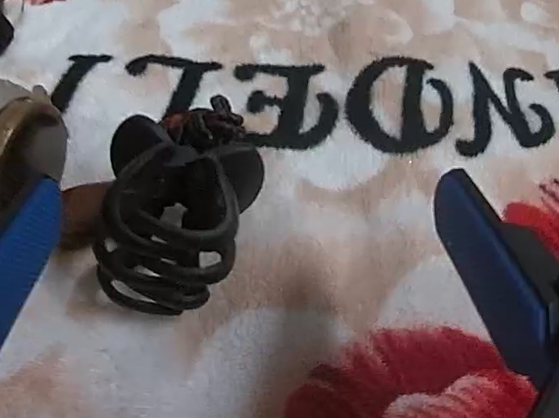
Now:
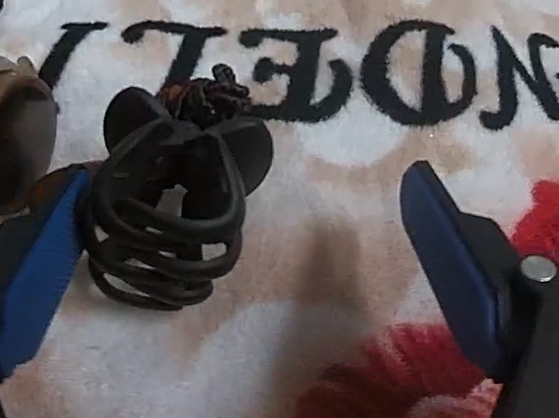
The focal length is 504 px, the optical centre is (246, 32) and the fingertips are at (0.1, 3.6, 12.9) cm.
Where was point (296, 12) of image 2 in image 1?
[287, 48]
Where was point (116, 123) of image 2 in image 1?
[123, 147]
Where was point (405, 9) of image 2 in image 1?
[388, 46]
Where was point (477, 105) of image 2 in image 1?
[453, 134]
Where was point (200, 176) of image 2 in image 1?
[199, 195]
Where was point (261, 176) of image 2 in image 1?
[253, 195]
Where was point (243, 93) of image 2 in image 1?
[238, 122]
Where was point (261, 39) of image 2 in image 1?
[255, 73]
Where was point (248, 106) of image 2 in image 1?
[242, 134]
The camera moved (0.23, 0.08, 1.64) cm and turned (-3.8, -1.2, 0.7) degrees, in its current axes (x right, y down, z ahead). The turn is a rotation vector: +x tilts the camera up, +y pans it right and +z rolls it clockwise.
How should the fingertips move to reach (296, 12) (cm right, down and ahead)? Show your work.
In image 1: (287, 48)
Lens distortion: small
Without the rotation = (287, 48) rotated by (3.8, 1.2, -0.7) degrees = (298, 14)
Disparity in x = 298 - 296 = 2 px, too small to triangulate
Estimated depth: about 20.7 cm
Right of the camera = (x - centre x) * depth / focal length = (296 - 246) * 20.7 / 504 = 2.1 cm
Down from the camera = (y - centre y) * depth / focal length = (12 - 32) * 20.7 / 504 = -0.8 cm
Offset = (right, down, depth) - fingertips = (2.1, -0.8, 20.7) - (0.1, 3.6, 12.9) = (2.0, -4.4, 7.8) cm
Would closing now pinch that exact spot? no
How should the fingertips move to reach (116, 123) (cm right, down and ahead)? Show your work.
In image 1: (123, 147)
Lens distortion: small
Without the rotation = (123, 147) rotated by (3.8, 1.2, -0.7) degrees = (137, 113)
Disparity in x = 137 - 116 = 21 px
Pixels from centre = 137 - 246 = -109 px
Depth = (focal length * move right - pixels from centre * move ahead) / disparity = (504 * 0.23 - (-109) * 1.64) / 21 = (115.92 - (-178.76)) / 21 = 294.68 / 21 = 14.0 cm
Right of the camera = (x - centre x) * depth / focal length = (116 - 246) * 14.0 / 504 = -3.6 cm
Down from the camera = (y - centre y) * depth / focal length = (123 - 32) * 14.0 / 504 = 2.5 cm
Offset = (right, down, depth) - fingertips = (-3.6, 2.5, 14.0) - (0.1, 3.6, 12.9) = (-3.7, -1.1, 1.1) cm
Would closing now pinch that exact spot? maybe
